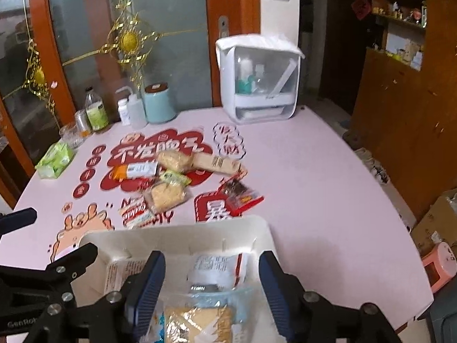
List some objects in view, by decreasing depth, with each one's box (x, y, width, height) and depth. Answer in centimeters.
blue canister: [144, 83, 33, 41]; 68.5 cm
plastic bottle with green label: [85, 86, 24, 45]; 67.2 cm
green tissue pack: [35, 141, 40, 38]; 58.9 cm
white storage box: [216, 34, 88, 89]; 58.2 cm
yellow snack package: [156, 150, 37, 23]; 51.4 cm
red and white cookie packet: [119, 197, 37, 32]; 43.2 cm
white snack packet: [104, 260, 42, 35]; 31.3 cm
white snack packet: [188, 253, 63, 37]; 29.4 cm

